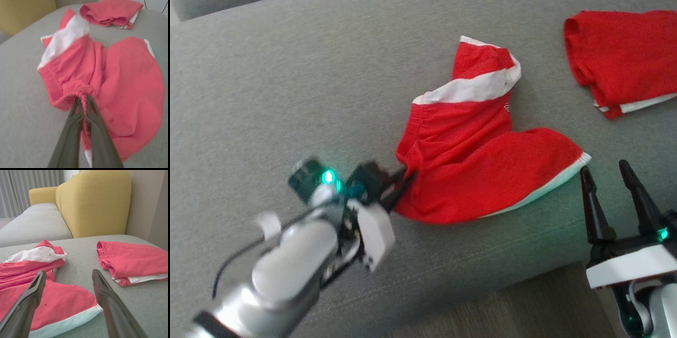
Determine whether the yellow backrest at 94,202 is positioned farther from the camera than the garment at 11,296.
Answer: Yes.
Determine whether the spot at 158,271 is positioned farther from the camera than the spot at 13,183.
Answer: No.
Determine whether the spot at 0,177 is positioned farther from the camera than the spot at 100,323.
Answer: Yes.
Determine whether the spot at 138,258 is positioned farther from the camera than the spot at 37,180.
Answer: No.
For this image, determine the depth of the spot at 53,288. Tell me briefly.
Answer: About 208 mm from the camera.
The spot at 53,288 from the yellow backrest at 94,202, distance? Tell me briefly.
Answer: Approximately 551 mm.
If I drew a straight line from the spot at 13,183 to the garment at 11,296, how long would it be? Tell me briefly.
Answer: Close to 4122 mm.
